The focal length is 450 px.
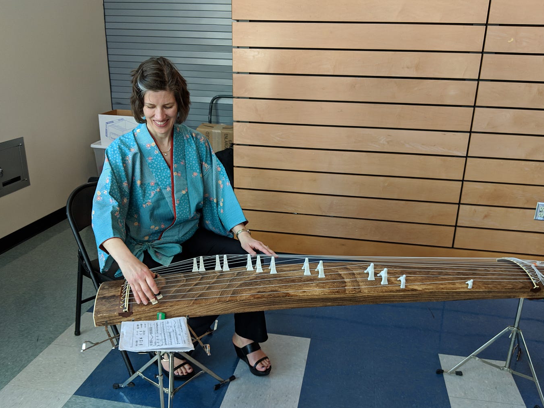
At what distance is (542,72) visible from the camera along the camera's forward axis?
237 centimetres

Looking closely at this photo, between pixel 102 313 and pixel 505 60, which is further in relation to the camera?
pixel 505 60

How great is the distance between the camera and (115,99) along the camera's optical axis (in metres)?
4.14

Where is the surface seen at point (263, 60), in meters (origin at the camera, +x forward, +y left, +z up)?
(2.60, 0.05, 0.82)

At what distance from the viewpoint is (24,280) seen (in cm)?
255

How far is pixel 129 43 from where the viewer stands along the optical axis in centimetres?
399

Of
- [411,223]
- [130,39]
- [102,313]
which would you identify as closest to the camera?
[102,313]

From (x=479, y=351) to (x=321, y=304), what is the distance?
814mm

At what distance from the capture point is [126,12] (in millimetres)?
3902

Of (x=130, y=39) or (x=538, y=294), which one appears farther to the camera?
(x=130, y=39)

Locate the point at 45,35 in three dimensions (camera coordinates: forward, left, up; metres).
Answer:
(3.21, 1.59, 1.18)

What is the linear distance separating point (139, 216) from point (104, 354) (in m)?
0.66

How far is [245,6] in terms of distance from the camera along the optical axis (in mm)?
2549

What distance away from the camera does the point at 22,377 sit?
1.79 metres

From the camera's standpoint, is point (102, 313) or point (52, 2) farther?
point (52, 2)

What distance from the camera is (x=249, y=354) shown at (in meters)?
1.86

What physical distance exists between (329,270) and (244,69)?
5.05 feet

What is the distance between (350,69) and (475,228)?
120cm

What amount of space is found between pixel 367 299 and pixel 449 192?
1504 mm

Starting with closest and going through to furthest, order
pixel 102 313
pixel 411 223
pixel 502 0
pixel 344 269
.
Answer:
pixel 102 313, pixel 344 269, pixel 502 0, pixel 411 223

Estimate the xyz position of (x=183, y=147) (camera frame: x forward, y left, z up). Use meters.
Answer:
(1.82, 0.35, 0.23)

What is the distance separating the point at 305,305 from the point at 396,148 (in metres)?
1.51

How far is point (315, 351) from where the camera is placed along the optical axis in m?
1.99
